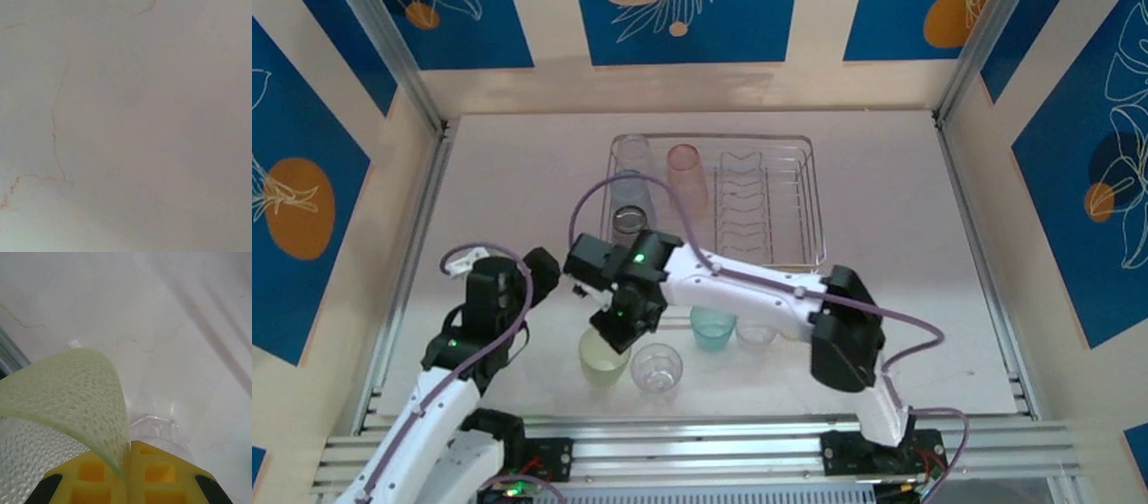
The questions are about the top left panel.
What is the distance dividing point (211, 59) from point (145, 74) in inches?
2.44

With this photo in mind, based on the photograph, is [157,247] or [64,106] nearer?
[157,247]

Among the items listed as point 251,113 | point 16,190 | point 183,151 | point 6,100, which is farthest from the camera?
point 251,113

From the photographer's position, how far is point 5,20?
26.2cm

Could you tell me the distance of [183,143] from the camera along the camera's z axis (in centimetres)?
26.3

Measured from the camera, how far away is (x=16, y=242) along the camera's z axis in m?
0.208

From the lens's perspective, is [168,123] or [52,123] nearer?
[52,123]

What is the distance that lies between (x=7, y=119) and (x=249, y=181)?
6.60 inches

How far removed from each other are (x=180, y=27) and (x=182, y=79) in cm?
4.9

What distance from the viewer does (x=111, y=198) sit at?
0.232m

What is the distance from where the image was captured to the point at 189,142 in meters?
0.265

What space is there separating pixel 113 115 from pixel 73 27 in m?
0.070

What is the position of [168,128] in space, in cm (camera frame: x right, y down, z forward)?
(3.0, 0.2, 26.4)

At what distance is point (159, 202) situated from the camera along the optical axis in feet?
0.787

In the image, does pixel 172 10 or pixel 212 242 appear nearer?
pixel 212 242

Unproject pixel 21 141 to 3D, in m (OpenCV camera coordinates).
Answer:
(-0.059, 0.009, 0.232)

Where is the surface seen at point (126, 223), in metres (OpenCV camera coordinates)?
(0.001, 0.059, 0.229)

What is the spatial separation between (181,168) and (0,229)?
11.6 centimetres

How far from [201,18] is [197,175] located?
0.462 feet

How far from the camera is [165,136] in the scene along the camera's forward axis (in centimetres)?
26.1

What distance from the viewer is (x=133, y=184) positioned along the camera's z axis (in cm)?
24.0

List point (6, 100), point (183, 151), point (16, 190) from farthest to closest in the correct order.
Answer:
point (183, 151)
point (6, 100)
point (16, 190)

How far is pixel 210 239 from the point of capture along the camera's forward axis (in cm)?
23.9
